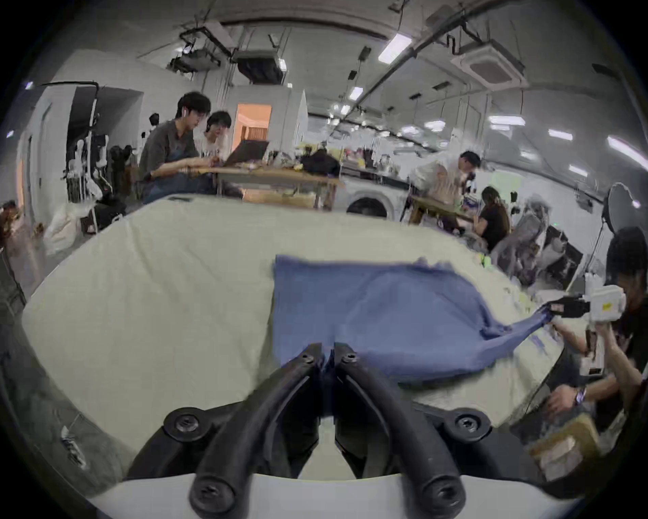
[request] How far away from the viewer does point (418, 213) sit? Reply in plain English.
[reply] Relative to the camera, point (418, 213) sits at a depth of 1561 mm.
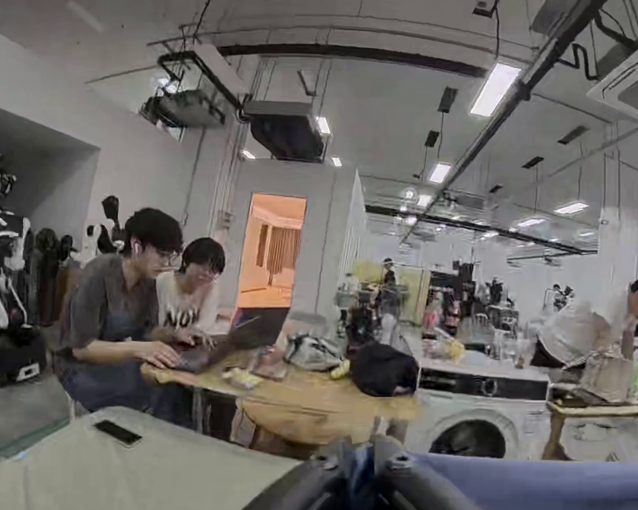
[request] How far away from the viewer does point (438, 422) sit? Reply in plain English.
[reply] Relative to the camera, point (438, 422) sits at a depth of 1121 mm.
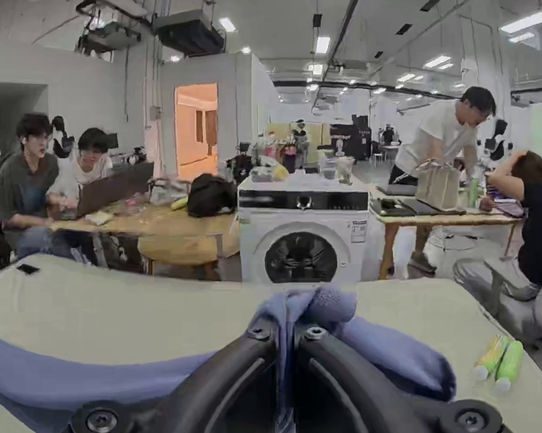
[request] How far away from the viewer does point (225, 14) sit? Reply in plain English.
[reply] Relative to the camera, point (225, 14) sits at a depth of 5938 mm.
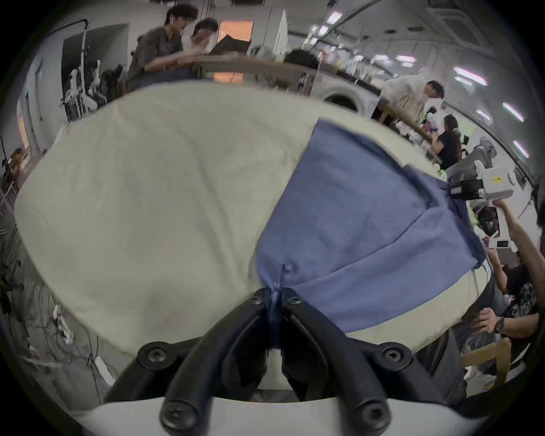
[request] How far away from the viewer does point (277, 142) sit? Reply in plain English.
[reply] Relative to the camera, point (277, 142) sits at a depth of 253 mm.
